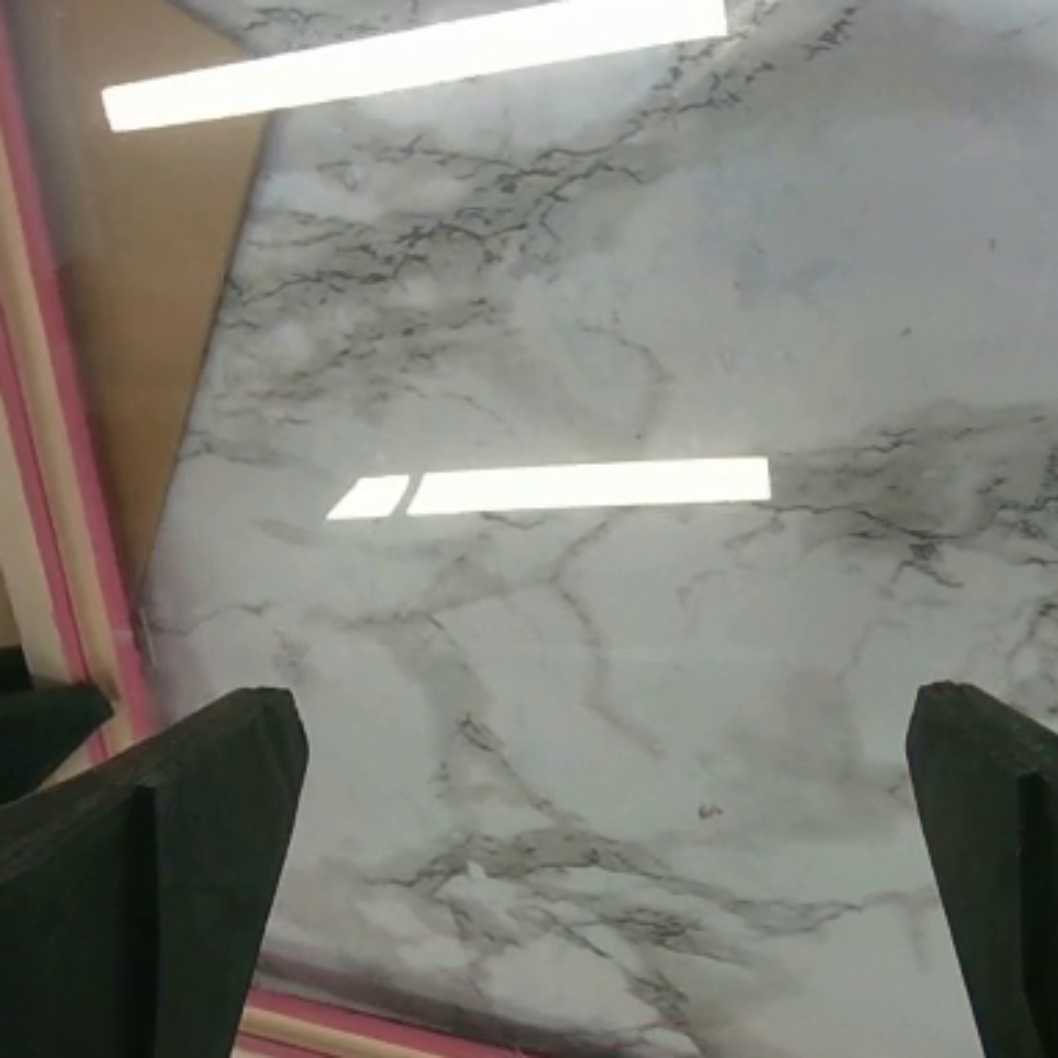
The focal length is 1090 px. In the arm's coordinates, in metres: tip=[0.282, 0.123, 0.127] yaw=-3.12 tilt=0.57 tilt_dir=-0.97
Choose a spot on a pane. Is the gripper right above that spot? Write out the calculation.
Pane: at (810, 589)
Where the gripper would land: (786, 470)
Gap right in the picture: about 0.007 m
Gap up in the picture: about -0.029 m
Picture right, in the arm's axes = (cos(yaw), sin(yaw)) = (cos(-3.12), sin(-3.12)) = (-1.000, -0.022)
Picture up, in the arm's axes = (-sin(yaw), cos(yaw)) = (0.022, -1.000)
Move = gap right * picture right + gap up * picture up = 0.007 * (-1.000, -0.022) + (-0.029) * (0.022, -1.000) = (-0.008, 0.029) m
Goal = tip + move = (0.282, 0.123) + (-0.008, 0.029) = (0.274, 0.152) m
Distance to move = sqrt((-0.008)^2 + 0.029^2) = 0.030 m
Lined up (within 0.02 m)? 0.030 >= 0.02, so no
